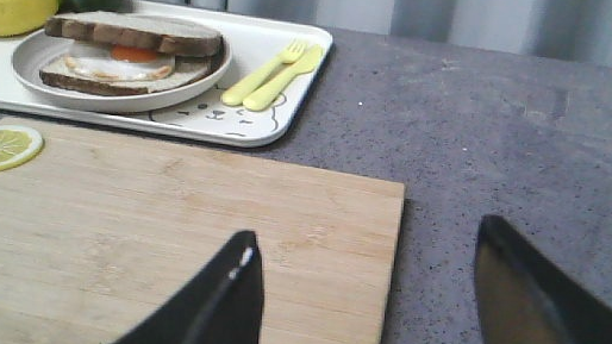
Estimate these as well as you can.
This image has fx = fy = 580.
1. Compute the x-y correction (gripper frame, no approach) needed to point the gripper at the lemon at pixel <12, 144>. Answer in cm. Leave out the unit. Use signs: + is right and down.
(-26.1, 10.7)
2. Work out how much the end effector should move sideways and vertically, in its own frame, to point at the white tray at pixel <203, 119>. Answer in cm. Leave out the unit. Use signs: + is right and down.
(-14.7, 12.3)
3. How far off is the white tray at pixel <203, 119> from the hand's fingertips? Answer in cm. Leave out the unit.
43.1
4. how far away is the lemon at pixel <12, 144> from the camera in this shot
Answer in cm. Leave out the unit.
43.3
